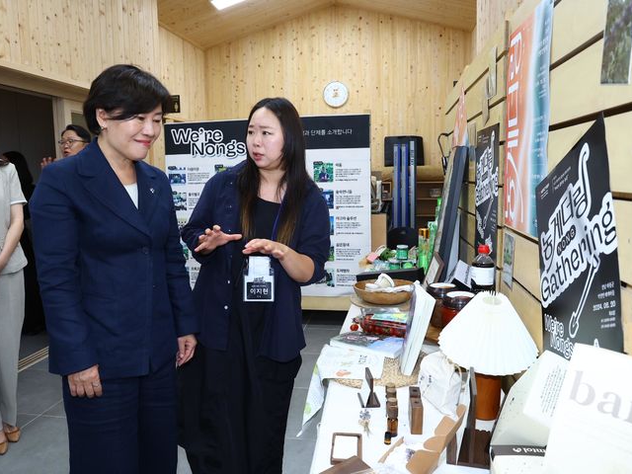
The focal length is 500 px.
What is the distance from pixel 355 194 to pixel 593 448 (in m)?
3.70

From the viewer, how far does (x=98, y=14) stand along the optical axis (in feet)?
14.7

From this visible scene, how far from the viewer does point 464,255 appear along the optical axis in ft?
8.34

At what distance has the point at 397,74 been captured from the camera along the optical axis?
7997mm

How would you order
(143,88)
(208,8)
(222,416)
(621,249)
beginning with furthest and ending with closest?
(208,8), (222,416), (143,88), (621,249)

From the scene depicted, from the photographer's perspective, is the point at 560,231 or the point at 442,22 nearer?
the point at 560,231

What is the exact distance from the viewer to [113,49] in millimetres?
4698

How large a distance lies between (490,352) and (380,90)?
7.45 meters

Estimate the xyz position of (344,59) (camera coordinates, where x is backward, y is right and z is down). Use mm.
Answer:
(-8140, 454, -2875)

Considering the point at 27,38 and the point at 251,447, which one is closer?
the point at 251,447

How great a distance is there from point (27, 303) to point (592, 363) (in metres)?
4.61

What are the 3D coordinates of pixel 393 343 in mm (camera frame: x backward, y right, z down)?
(-1739, 267, 367)

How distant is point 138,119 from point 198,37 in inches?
283

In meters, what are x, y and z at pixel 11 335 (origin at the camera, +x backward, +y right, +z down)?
(-2.52, -1.56, 0.50)

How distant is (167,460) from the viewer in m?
1.62

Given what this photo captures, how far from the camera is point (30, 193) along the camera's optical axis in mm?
4092

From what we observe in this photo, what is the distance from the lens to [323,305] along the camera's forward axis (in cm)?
446

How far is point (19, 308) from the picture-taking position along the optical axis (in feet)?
8.44

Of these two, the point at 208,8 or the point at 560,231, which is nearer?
the point at 560,231

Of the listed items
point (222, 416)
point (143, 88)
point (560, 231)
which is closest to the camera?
point (560, 231)

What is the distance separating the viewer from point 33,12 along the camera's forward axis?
11.9 feet

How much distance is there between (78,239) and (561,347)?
4.11ft

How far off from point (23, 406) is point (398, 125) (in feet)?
21.5
